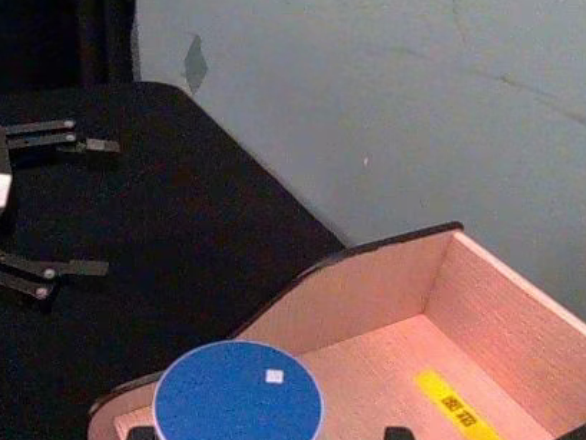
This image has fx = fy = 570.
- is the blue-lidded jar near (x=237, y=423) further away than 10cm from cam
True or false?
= True.
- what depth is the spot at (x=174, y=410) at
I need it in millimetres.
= 146
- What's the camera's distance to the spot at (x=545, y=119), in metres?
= 0.330
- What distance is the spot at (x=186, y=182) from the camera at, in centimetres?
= 56.2
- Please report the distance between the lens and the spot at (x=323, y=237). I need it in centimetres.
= 51.1
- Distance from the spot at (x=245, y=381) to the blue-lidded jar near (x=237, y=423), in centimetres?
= 1.2
